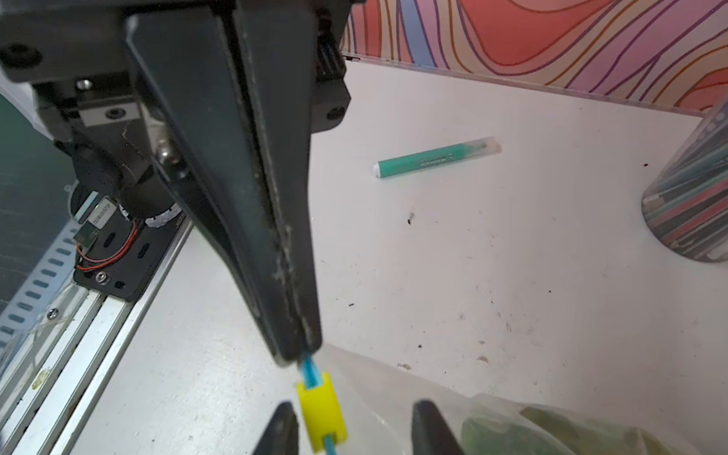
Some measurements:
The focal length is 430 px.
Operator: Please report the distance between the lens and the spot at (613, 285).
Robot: 39.3 centimetres or so.
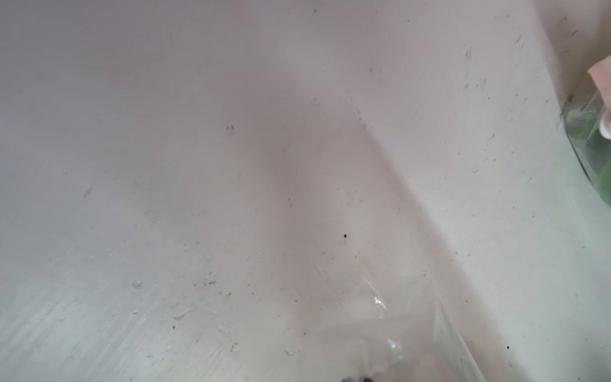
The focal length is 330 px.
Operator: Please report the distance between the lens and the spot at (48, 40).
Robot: 12.2 centimetres or so.
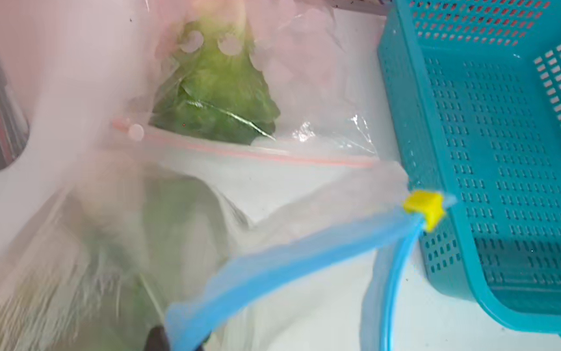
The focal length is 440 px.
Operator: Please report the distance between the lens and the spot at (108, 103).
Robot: 44.9 centimetres or so.
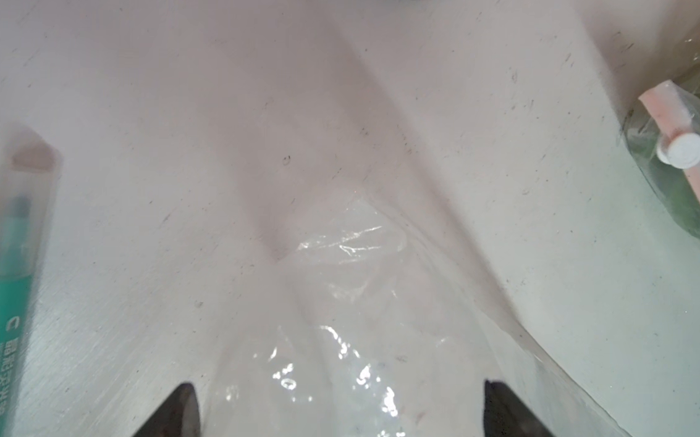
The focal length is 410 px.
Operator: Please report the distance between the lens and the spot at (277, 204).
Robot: 18.2 centimetres or so.
